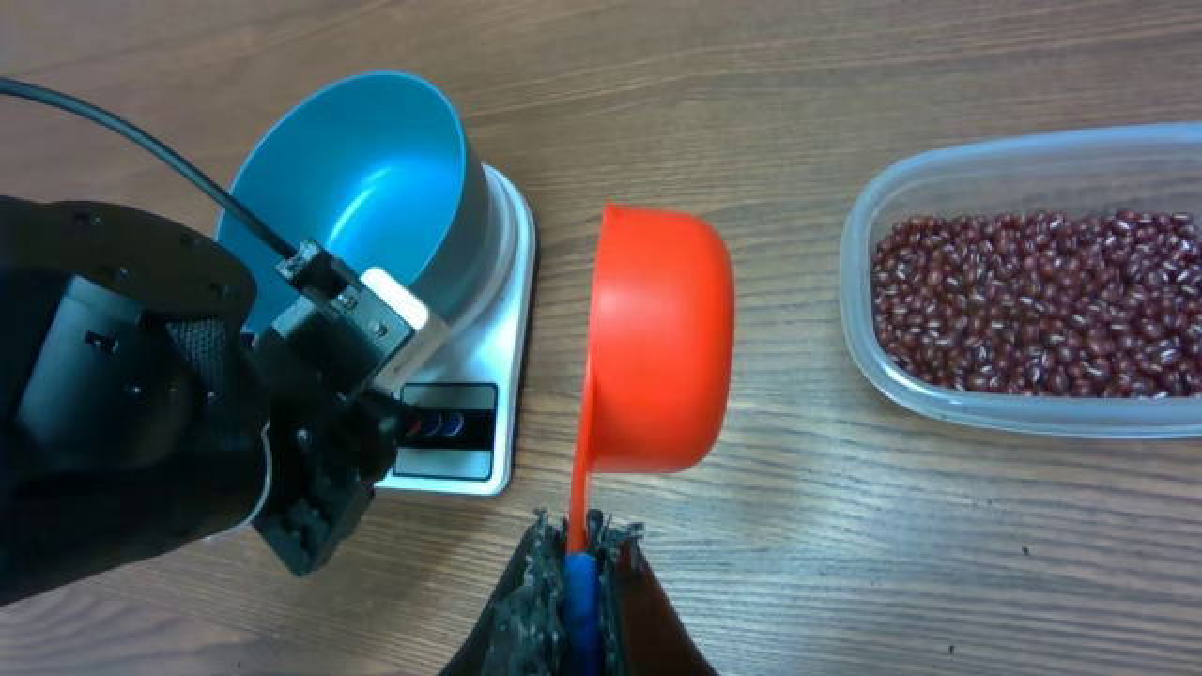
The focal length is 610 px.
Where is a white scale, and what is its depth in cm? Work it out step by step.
Position in the image: (457, 451)
Edge pixels: (441, 492), (513, 185)
Apparent span = sqrt((513 - 441)^2 + (492 - 185)^2) = 315 px
Real span: about 19.5 cm
Distance from the camera = focal length * real span / apparent span = 610 * 19.5 / 315 = 37.8 cm
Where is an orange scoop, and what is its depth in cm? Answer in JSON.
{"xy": [662, 312], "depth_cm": 10.3}
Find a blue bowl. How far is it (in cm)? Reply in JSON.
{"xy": [361, 177], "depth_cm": 39.8}
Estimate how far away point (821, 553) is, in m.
0.29
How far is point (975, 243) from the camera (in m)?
0.27
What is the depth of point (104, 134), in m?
0.64
